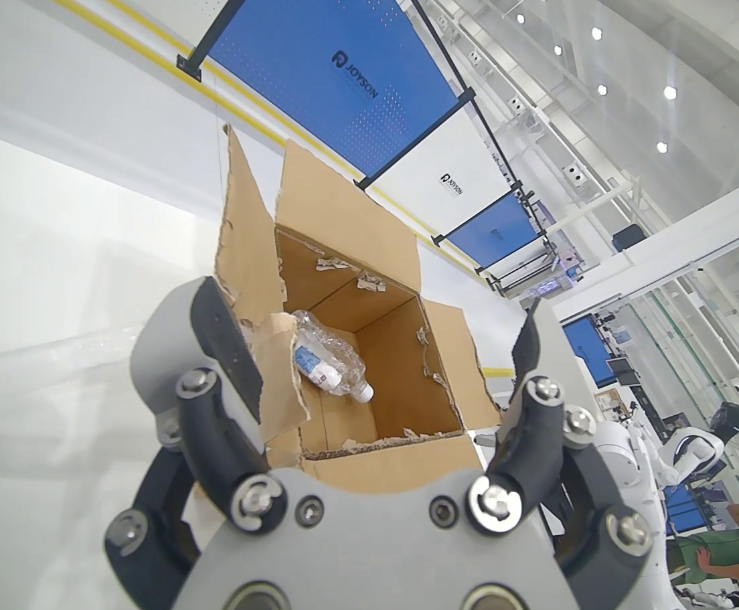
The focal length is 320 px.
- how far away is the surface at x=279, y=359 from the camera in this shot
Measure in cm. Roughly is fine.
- Its depth is about 16 centimeters.
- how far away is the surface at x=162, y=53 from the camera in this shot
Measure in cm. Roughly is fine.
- Its depth is about 152 centimeters.
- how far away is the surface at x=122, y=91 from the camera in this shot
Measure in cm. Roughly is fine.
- Its depth is about 127 centimeters.
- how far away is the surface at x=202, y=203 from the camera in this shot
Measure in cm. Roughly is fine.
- Its depth is about 135 centimeters.
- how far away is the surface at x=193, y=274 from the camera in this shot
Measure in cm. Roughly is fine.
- Its depth is about 43 centimeters.
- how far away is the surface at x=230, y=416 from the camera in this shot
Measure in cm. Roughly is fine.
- Its depth is about 8 centimeters.
